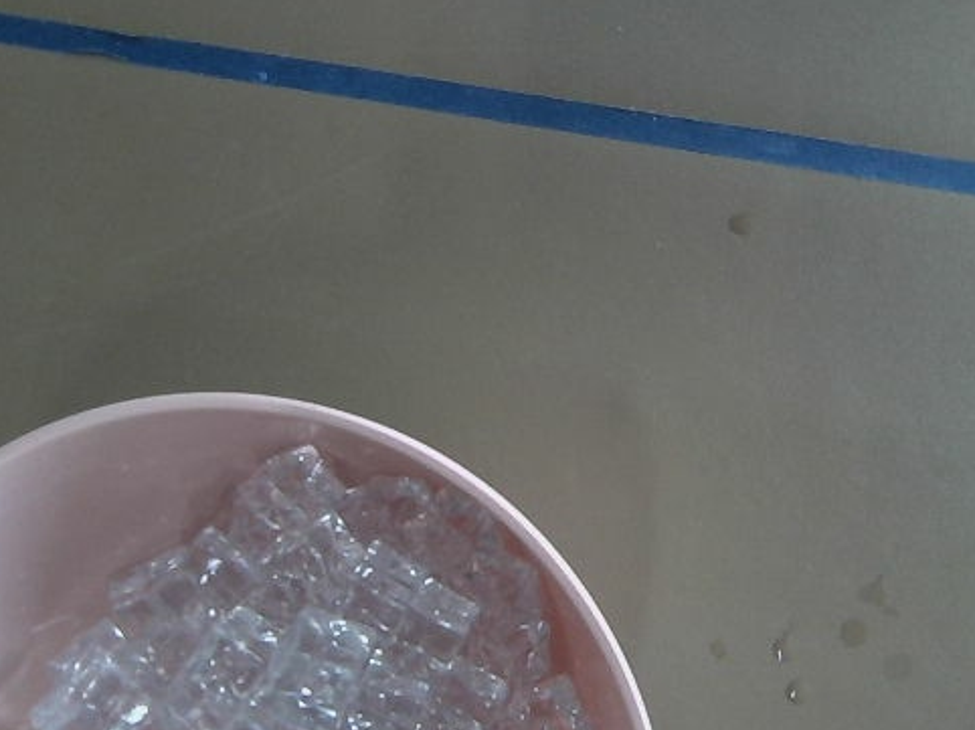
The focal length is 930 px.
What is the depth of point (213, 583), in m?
0.265
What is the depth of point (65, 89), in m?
0.308
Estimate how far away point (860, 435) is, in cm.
29.6
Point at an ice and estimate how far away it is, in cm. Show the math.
Location: (326, 666)
Edge pixels: (75, 640), (549, 640)
Apparent size = 549 − 75 = 474 px
True size ≈ 13.7 cm
Depth = focal length × true size / apparent size = 930 × 13.7 / 474 = 26.9 cm
